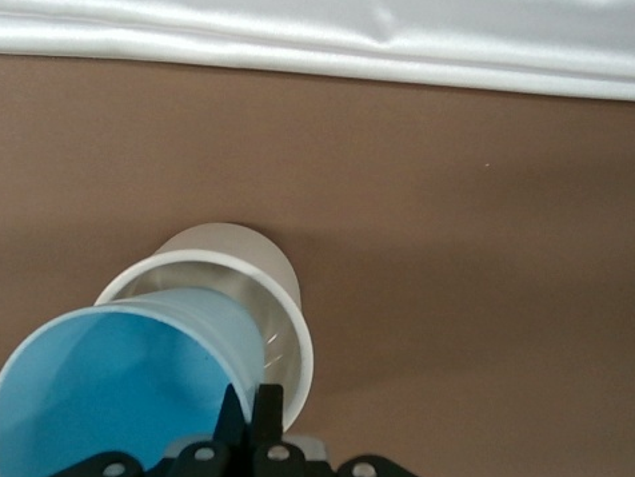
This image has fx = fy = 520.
What's the camera's distance to the white mug at (282,332)? Measure in cm. Number only.
=> 23.1
Distance of pixel (258,19) from the lens? Measure in cm. Number only.
=> 25.2
Verify: the blue cup at (111,394) has smaller depth from the camera than pixel (275,433). Reply YES or NO.
=> NO
camera to pixel (414,358) distance pls
Measure in cm. Number only.
=> 29.9
What's the depth of pixel (299,380) in this frame? Measure in cm. Number only.
=> 21.1
i need the depth for pixel (535,271)
Measure in cm. Number only.
=> 29.1
